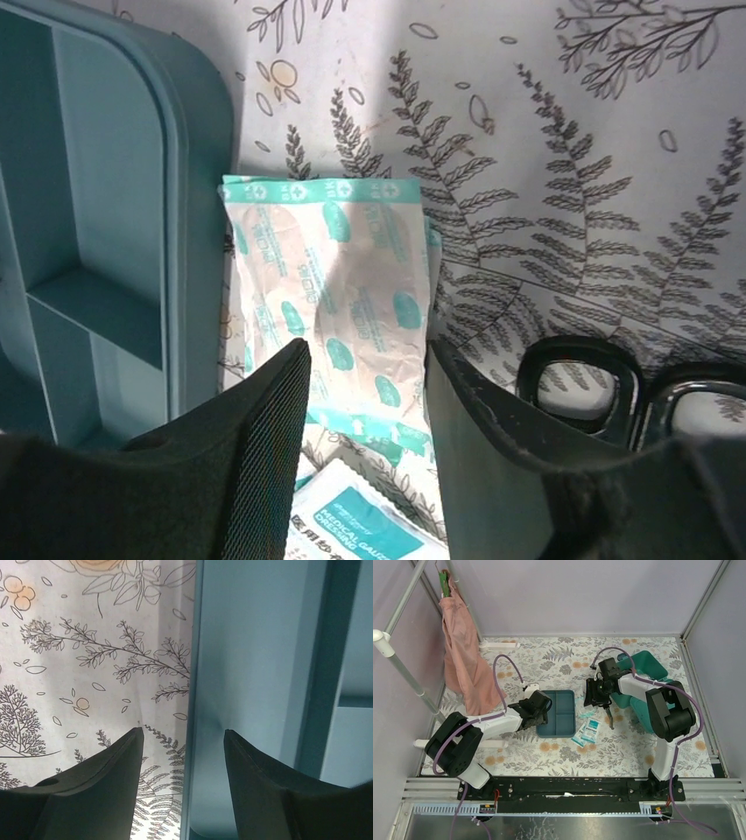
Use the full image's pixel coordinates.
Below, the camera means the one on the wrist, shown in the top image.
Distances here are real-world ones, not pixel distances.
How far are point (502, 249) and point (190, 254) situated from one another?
89mm

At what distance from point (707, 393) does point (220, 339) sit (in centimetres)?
15.7

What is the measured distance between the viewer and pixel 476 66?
4.47 inches

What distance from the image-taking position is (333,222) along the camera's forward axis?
0.14 metres

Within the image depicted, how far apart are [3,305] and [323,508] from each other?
198 mm

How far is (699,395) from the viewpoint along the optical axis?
0.12 metres

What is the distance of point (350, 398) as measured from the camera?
6.54 inches

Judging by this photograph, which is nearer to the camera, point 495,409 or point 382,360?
point 495,409

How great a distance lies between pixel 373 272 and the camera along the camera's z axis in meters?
0.14

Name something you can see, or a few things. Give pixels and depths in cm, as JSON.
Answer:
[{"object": "bandage packet", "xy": [338, 280], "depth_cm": 14.8}, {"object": "gauze packet", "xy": [360, 522], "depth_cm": 19.2}]

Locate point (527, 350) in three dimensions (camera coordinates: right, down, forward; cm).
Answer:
(4.2, 1.9, 13.6)

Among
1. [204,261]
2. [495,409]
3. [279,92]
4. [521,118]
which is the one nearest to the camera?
[495,409]

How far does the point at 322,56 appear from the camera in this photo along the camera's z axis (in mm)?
128

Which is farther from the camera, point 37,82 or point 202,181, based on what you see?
point 37,82

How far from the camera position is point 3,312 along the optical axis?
261 mm

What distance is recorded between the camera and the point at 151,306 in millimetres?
198

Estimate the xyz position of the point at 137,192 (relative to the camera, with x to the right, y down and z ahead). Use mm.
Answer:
(-83, -31, 176)
